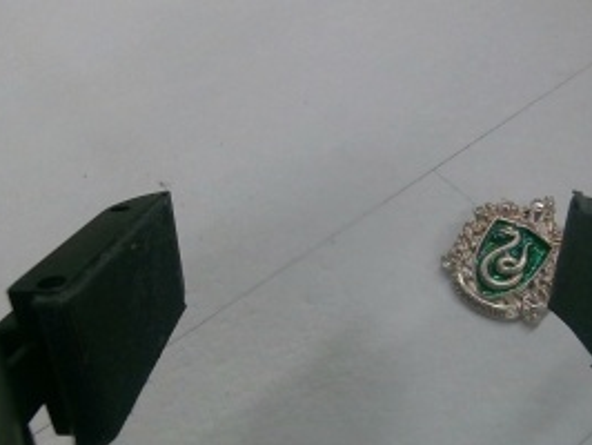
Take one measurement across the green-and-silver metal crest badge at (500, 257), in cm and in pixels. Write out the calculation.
True size ≈ 3.5 cm
Edge pixels: (489, 314), (511, 202)
Size in the image = √((511 − 489)² + (314 − 202)²) = 114 px
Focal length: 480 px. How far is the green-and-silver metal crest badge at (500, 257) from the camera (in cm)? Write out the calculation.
Distance = focal length × true size / size in the image = 480 × 3.5 / 114 = 14.7 cm
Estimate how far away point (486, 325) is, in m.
0.143
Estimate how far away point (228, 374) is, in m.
0.142
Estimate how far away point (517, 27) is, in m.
0.214
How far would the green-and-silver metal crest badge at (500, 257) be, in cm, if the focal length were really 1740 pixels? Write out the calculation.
Distance = focal length × true size / size in the image = 1740 × 3.5 / 114 = 53.4 cm
